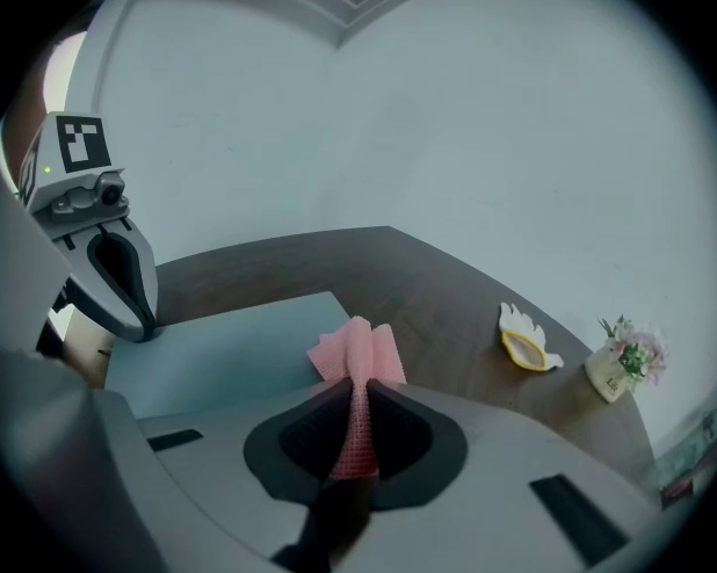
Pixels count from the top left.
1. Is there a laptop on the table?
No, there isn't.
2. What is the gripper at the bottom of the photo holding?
It is holding a piece of pink cloth.
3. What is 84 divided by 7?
84 divided by 7 is 12.
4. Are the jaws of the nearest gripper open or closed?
They are closed, pinching something between their tips.
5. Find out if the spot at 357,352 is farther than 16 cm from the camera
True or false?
false
